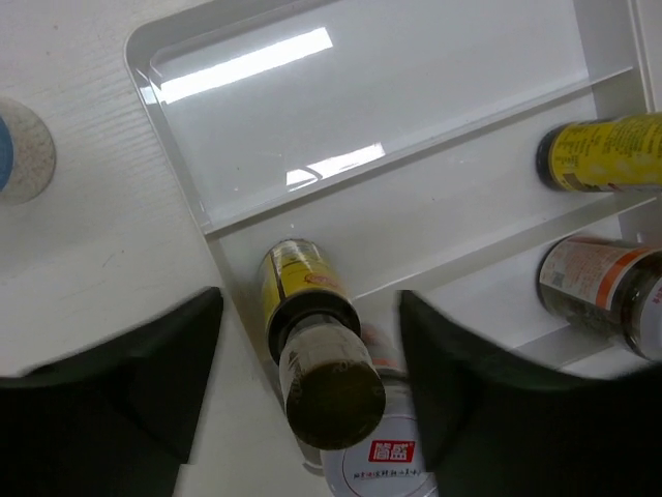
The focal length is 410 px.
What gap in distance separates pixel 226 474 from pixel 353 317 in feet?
0.665

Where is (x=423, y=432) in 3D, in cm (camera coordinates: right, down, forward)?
(2.6, 4.7, 10.6)

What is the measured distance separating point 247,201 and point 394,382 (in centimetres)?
13.2

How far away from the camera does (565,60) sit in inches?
10.14

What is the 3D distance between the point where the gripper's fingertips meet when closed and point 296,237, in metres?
0.107

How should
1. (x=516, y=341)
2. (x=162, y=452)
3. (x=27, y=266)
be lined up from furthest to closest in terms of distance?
(x=516, y=341) > (x=27, y=266) > (x=162, y=452)

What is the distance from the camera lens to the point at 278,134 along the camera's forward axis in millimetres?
240

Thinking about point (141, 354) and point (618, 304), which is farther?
point (618, 304)

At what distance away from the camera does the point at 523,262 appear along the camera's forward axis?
0.917 ft

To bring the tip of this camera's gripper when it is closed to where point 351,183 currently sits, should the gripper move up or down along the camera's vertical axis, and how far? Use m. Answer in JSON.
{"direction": "up", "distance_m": 0.059}

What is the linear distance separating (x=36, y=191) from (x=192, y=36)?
121 millimetres

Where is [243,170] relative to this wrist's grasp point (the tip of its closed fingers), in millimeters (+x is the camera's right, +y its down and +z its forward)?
(-42, -65, 91)

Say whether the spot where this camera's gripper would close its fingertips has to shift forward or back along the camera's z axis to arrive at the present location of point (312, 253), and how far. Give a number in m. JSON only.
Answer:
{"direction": "forward", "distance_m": 0.070}

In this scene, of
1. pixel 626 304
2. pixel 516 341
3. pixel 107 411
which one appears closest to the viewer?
pixel 107 411

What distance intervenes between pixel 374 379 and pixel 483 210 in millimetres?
194

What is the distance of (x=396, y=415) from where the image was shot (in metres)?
0.178

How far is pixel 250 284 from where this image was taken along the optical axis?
25.4 cm

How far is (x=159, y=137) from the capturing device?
9.17 inches

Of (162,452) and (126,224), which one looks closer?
(162,452)

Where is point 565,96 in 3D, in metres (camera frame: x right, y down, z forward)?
(0.158, -0.101, 0.262)

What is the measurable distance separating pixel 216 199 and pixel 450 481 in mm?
198

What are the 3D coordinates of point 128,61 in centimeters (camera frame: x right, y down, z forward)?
(-10.7, -10.5, 22.1)

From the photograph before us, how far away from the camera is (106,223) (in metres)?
0.238

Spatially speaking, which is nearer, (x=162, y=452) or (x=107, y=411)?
(x=107, y=411)

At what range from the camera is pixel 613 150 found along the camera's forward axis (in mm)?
206

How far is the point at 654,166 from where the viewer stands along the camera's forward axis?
0.187 metres

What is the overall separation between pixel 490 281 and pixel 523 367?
0.707ft
